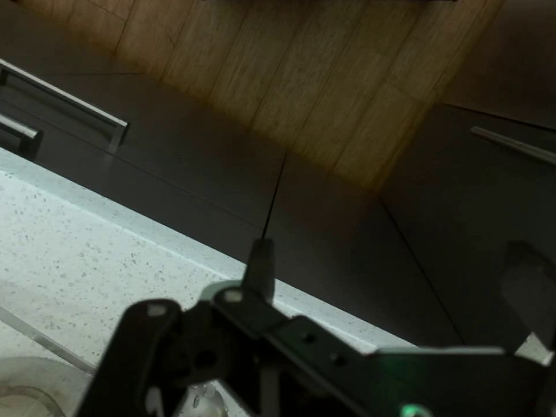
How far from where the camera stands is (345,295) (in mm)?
467

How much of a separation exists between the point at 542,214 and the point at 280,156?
26.97 inches

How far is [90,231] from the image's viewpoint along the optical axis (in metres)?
0.365

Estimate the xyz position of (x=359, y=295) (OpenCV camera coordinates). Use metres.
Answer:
(0.095, 0.102, 0.491)

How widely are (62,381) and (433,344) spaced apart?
37.9 cm

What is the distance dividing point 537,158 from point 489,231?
0.118 metres

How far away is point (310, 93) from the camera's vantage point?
47.55 inches

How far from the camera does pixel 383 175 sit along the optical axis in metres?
1.253

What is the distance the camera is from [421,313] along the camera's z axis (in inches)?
21.18

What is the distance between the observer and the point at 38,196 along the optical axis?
35.8 cm

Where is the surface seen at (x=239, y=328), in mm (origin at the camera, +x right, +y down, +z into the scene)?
(-9, 29, 103)

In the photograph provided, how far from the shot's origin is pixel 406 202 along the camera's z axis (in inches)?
37.40

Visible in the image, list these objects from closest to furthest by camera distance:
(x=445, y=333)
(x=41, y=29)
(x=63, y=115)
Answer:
(x=445, y=333) < (x=63, y=115) < (x=41, y=29)

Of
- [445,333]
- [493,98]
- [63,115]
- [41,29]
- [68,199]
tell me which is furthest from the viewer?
[41,29]

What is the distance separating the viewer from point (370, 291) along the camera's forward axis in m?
0.521

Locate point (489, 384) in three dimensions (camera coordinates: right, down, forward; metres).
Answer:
(0.043, 0.036, 0.084)

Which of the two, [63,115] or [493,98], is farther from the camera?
[493,98]

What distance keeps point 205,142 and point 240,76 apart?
1.407ft

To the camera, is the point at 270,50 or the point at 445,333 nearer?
the point at 445,333

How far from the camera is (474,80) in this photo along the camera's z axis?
0.957m

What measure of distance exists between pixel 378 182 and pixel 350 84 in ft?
0.976

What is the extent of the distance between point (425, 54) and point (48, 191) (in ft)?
3.535

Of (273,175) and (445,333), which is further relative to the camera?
(273,175)
